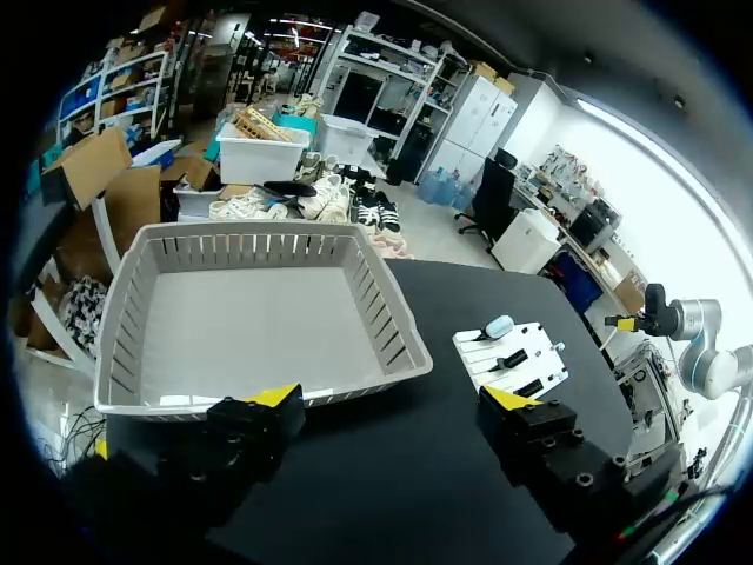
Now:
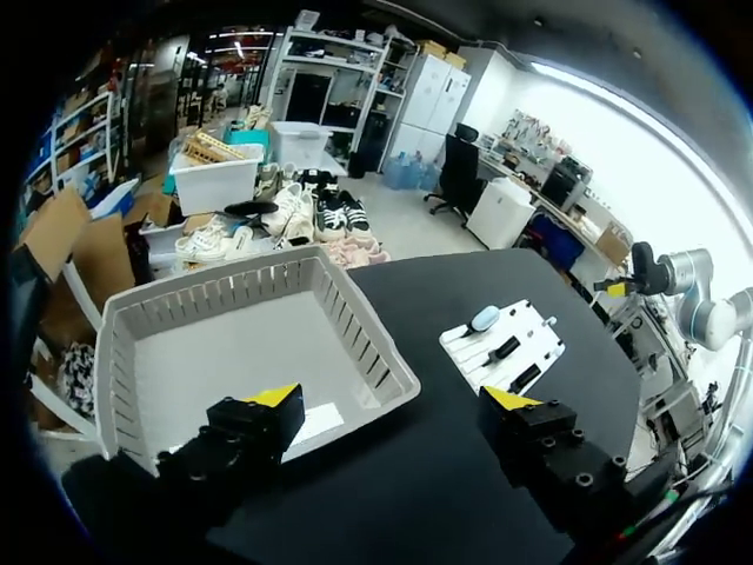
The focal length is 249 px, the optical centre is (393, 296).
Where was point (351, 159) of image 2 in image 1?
[390, 165]
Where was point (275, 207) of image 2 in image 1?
[314, 192]
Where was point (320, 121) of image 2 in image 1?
[366, 123]
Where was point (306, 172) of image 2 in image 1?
[347, 167]
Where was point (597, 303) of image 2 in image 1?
[605, 350]
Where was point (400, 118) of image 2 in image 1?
[444, 134]
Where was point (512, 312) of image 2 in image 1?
[524, 330]
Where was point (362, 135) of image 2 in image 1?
[405, 144]
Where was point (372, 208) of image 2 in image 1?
[404, 215]
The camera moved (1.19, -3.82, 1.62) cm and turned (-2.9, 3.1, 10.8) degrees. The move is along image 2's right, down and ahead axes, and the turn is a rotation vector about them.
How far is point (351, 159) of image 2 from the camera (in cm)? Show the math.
In image 1: (390, 165)
Lens distortion: too large to triangulate
Depth by eye ~ 273.7 cm
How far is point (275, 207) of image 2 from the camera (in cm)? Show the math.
In image 1: (314, 192)
Lens distortion: too large to triangulate
Depth by eye ~ 72.5 cm
